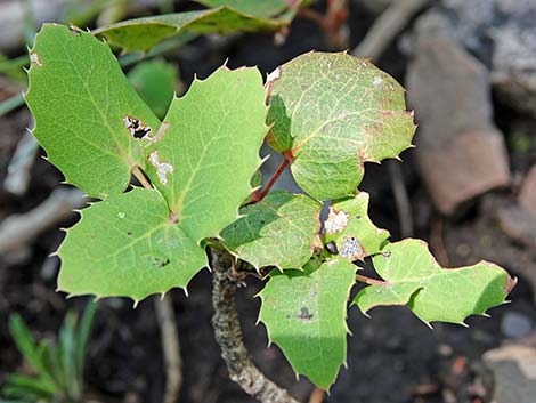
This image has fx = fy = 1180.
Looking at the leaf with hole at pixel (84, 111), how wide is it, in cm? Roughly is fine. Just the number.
3
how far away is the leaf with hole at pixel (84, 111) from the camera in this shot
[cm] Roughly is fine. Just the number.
30
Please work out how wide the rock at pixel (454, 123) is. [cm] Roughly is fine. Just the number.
3
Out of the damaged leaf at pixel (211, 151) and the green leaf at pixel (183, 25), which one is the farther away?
green leaf
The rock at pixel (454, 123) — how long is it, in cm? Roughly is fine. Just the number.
7
